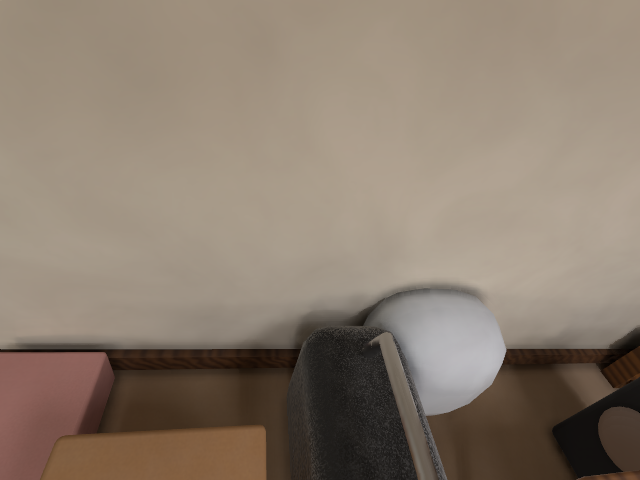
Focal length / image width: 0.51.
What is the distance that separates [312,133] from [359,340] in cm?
54.7

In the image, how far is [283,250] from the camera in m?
0.87

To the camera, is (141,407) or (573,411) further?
(573,411)

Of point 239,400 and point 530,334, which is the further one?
point 530,334

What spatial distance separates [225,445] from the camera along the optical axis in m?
0.68

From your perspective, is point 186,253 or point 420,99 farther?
point 186,253

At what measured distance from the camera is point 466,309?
3.239ft

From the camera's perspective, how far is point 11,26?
0.49 meters

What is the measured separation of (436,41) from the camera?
1.912 feet

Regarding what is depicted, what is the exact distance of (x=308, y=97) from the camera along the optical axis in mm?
619

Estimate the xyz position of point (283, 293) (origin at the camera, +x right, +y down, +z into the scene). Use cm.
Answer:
(-10.9, 15.9, 99.3)

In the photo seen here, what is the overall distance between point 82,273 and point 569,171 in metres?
1.23

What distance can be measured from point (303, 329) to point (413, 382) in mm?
404

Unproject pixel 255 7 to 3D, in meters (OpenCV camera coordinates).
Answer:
(-0.100, -0.360, 0.517)

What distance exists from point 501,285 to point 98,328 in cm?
127.2

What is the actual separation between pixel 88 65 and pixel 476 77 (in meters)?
0.68

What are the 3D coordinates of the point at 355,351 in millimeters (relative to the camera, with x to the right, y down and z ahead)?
(92, 290, 868)

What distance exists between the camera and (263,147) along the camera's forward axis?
2.211 ft

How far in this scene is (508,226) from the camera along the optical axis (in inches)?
36.31

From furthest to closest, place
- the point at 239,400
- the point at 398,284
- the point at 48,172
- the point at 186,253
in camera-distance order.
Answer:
the point at 239,400
the point at 398,284
the point at 186,253
the point at 48,172

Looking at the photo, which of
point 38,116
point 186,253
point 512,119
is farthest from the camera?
point 186,253

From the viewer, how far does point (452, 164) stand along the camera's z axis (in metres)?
0.76

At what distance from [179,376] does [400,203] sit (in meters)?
0.93
